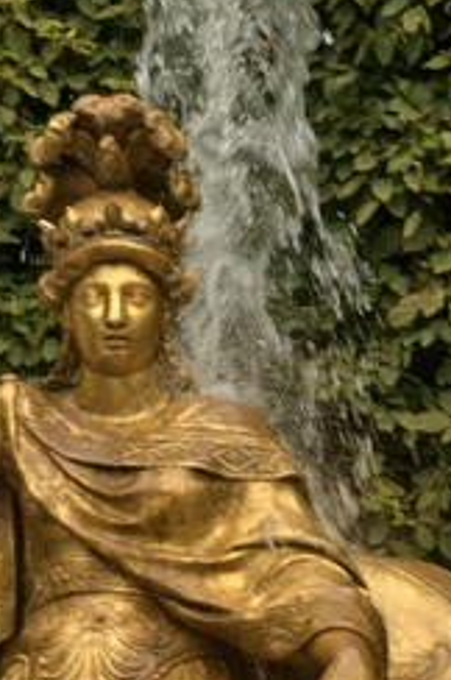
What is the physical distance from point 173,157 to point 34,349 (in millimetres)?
4105

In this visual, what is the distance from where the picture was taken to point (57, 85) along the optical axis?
2209 centimetres

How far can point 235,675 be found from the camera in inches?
681

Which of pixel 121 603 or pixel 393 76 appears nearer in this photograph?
pixel 121 603

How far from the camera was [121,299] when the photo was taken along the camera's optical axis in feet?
57.6

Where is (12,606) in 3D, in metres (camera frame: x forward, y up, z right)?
(17.47, -0.55, -0.44)

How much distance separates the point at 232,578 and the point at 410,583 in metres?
1.74

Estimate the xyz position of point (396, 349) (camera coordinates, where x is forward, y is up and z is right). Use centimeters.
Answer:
(2157, -2, 44)

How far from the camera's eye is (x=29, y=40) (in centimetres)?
2210

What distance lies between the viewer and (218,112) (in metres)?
22.2

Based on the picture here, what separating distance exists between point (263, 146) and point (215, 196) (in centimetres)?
19

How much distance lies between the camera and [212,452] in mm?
17453

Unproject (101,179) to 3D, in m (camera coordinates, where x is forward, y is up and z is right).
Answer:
(17.82, 0.34, -0.26)

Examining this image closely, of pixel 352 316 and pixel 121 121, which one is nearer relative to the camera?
pixel 121 121

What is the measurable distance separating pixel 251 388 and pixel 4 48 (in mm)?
1212

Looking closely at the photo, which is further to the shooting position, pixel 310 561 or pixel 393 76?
pixel 393 76

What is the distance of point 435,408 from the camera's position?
70.9ft

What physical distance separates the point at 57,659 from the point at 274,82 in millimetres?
5088

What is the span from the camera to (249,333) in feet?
71.2

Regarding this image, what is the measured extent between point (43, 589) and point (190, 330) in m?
4.29

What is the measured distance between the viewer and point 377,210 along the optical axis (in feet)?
71.6
